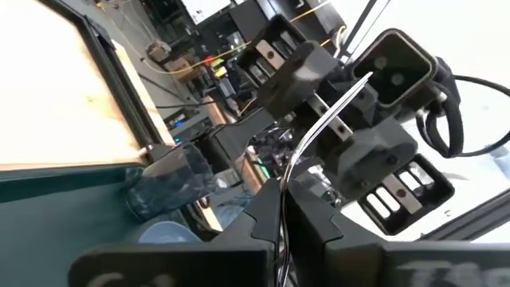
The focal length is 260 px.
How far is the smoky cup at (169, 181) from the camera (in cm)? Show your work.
True size ≈ 12.9 cm
Endpoints: (126, 201), (207, 164)
Apparent size = sqrt((207 - 126)^2 + (201 - 164)^2) = 89 px
Depth = focal length * true size / apparent size = 260 * 12.9 / 89 = 37.7 cm
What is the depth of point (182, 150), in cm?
36.7
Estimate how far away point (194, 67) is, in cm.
375.4
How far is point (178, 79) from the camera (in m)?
3.836
